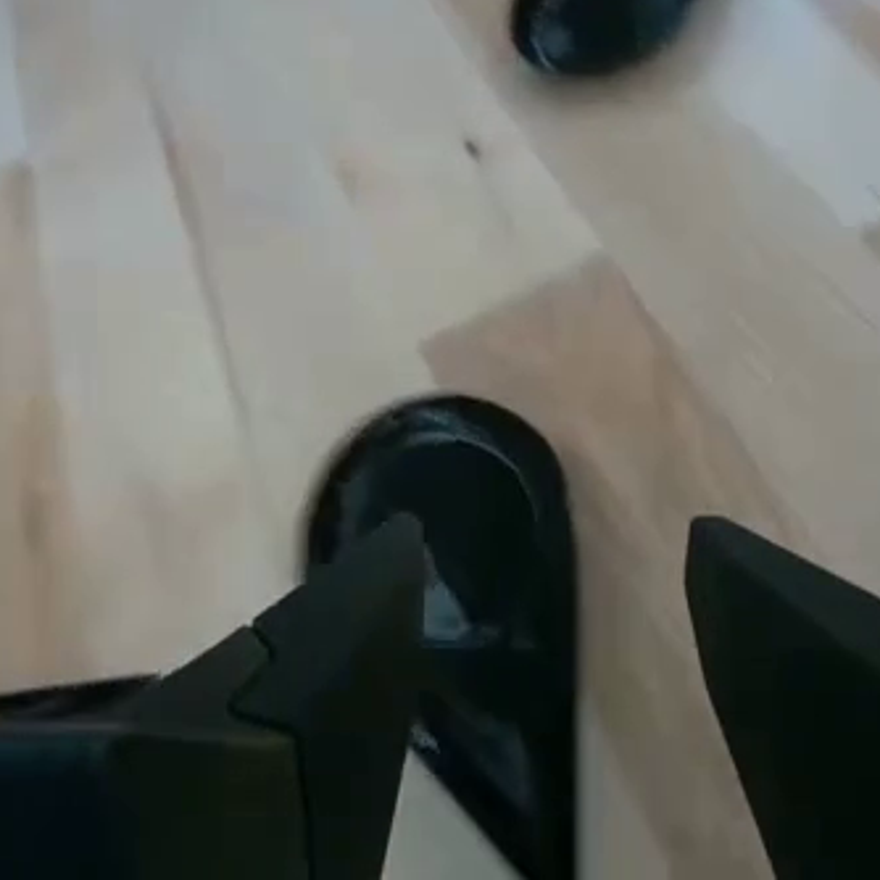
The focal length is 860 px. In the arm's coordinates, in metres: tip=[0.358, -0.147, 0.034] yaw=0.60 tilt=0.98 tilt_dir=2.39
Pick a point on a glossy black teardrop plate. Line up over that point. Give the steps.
Glossy black teardrop plate: at (451, 462)
Going straight down, the gripper lands at: (624, 665)
Error right in the picture ≈ -0.028 m
Error up in the picture ≈ 0.039 m
Picture right, in the arm's axes = (cos(yaw), sin(yaw)) = (cos(0.60), sin(0.60)) = (0.825, 0.565)
Picture up, in the arm's axes = (-sin(yaw), cos(yaw)) = (-0.565, 0.825)
Move = error right × picture right + error up × picture up = -0.028 × (0.825, 0.565) + 0.039 × (-0.565, 0.825) = (-0.045, 0.016) m
Goal = tip + move = (0.358, -0.147) + (-0.045, 0.016) = (0.313, -0.131) m
Length of the move = √((-0.045)² + 0.016²) = 0.048 m
Lined up before the move (within 0.02 m)? 0.048 ≥ 0.02, so no
